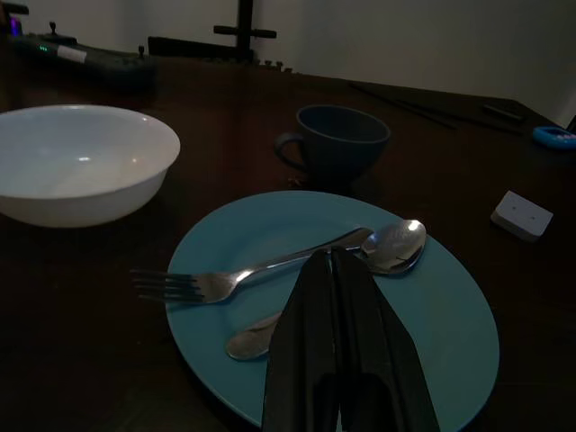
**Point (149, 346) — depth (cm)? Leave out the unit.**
20.5

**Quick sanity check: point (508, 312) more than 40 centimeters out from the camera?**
No

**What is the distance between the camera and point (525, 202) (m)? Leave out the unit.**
0.397

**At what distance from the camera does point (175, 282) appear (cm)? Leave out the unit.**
22.4

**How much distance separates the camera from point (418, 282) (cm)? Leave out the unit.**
27.1

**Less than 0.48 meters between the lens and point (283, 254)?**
Yes

